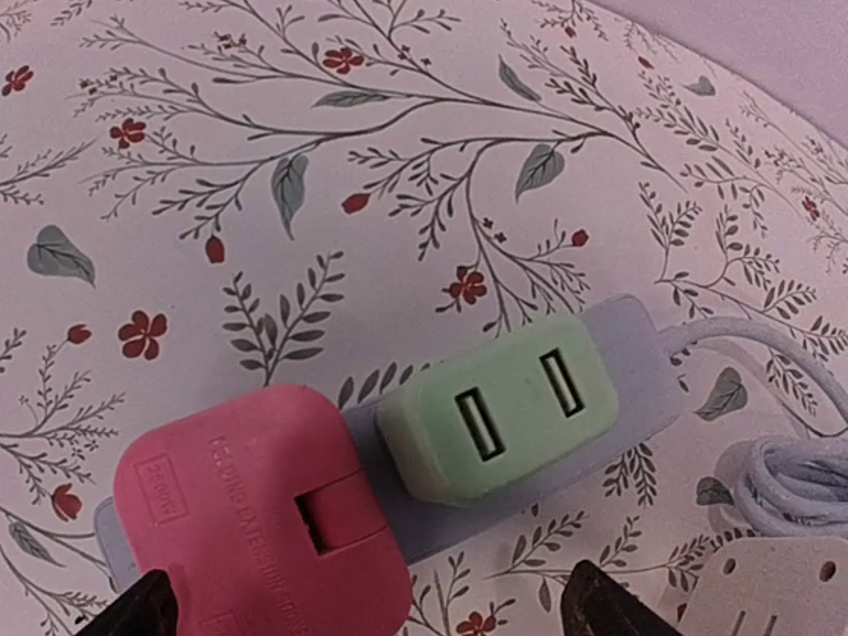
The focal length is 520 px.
Query: is it lined up with the pale green adapter within 2 centimeters or not
Result: nope
Query: What two moves in the plane at right angles to the fingers would put the TCP in line with the white plug @ column 768, row 604? Use cm. Just the number. Positive means right and up.
Result: (+11.2, -2.5)
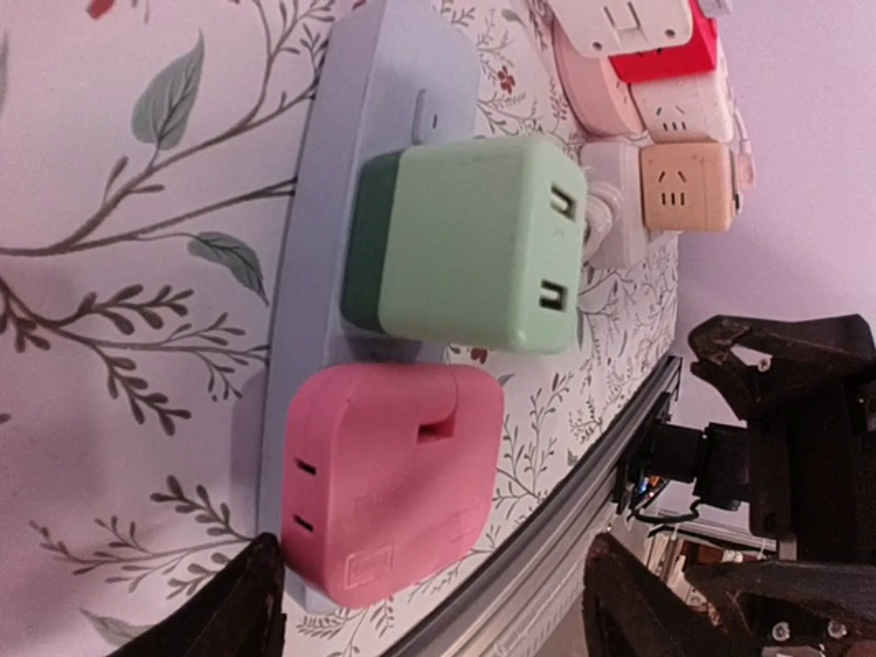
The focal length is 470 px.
Query: is it lined up with the green charger within 3 centimeters or not
Result: nope
Query: What two moves in the plane at right angles to the fingers would put the TCP in line with the grey strip @ column 475, row 623? Use cm. Just the number. Count right and up as positive.
Result: (+2.4, -16.9)
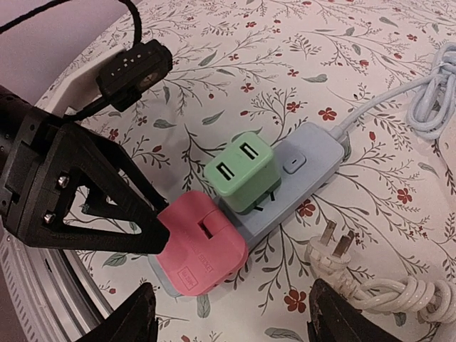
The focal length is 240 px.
Query: is it lined up with the power strip @ column 309, row 156 within 3.4 centimeters or not
Result: nope
